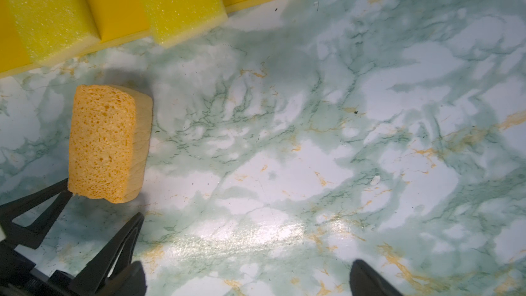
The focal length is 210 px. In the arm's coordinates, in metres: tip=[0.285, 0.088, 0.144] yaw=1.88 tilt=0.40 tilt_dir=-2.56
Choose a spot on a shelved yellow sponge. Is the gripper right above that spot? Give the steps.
Shelved yellow sponge: pixel (33, 26)
Going straight down, the gripper lands at: (256, 192)
Error right in the picture ≈ -0.216 m
Error up in the picture ≈ 0.155 m
Picture right, in the arm's axes = (cos(yaw), sin(yaw)) = (cos(1.88), sin(1.88)) = (-0.304, 0.953)
Picture up, in the arm's axes = (-sin(yaw), cos(yaw)) = (-0.953, -0.304)
Move = error right × picture right + error up × picture up = -0.216 × (-0.304, 0.953) + 0.155 × (-0.953, -0.304) = (-0.082, -0.253) m
Target = tip + move = (0.285, 0.088) + (-0.082, -0.253) = (0.203, -0.165) m
Distance to move = √((-0.082)² + (-0.253)²) = 0.266 m
Lined up (within 0.02 m)? 0.266 ≥ 0.02, so no
